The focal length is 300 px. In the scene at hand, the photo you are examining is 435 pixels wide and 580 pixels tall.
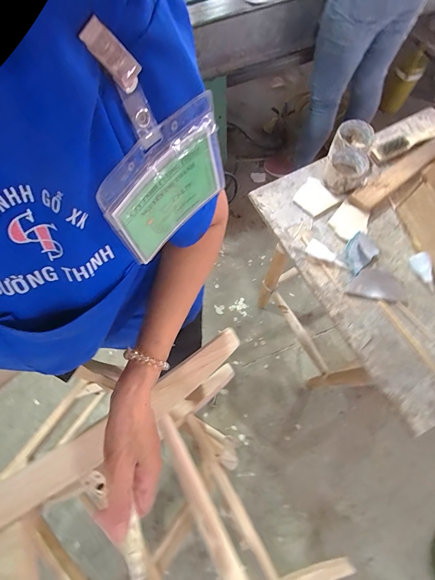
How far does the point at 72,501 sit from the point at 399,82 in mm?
2308

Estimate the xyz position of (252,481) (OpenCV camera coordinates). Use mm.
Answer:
(123, 671, 1043)

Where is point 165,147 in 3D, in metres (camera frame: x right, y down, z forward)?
(-0.032, -0.089, 0.185)

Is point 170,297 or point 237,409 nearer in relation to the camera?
point 170,297

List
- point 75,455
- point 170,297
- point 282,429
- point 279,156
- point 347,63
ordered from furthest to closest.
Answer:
1. point 279,156
2. point 282,429
3. point 347,63
4. point 75,455
5. point 170,297

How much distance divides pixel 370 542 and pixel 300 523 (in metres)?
0.226

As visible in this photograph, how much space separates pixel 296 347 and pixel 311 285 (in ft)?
2.130

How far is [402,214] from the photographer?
0.629m

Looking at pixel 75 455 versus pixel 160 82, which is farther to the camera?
pixel 75 455

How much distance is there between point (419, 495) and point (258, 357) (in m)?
0.713

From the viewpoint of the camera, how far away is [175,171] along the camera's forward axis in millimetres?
203

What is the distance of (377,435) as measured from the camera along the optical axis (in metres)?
1.106

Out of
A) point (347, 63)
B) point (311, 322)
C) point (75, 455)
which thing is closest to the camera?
point (75, 455)

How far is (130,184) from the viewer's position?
177 millimetres

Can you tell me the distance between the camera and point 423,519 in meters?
1.002

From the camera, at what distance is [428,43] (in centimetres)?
136.4

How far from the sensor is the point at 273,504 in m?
0.999

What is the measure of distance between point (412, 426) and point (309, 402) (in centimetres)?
64.1

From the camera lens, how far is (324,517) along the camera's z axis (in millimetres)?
1005

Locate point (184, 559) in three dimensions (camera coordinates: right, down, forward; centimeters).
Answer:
(-10.7, 88.0, 96.8)

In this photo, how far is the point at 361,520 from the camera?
1.012 meters

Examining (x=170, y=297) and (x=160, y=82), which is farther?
(x=170, y=297)

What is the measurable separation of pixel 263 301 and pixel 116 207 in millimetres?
1117
